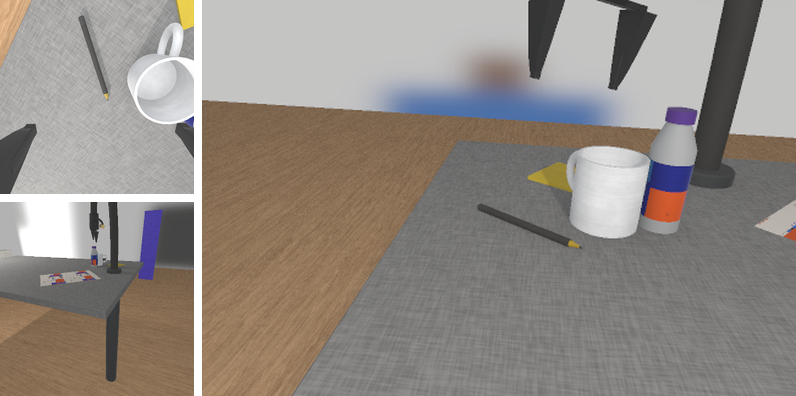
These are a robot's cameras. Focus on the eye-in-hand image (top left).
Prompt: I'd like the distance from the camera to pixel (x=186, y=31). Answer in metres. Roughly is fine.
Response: 0.22 m

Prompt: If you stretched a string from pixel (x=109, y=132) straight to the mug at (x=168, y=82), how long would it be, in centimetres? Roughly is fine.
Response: 14 cm

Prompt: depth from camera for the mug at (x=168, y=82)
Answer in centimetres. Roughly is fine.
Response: 24 cm

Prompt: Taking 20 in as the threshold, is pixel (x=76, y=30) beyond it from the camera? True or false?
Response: false

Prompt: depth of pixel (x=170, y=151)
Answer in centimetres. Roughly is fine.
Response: 28 cm

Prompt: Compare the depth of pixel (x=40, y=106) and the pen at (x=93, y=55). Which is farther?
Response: pixel (x=40, y=106)

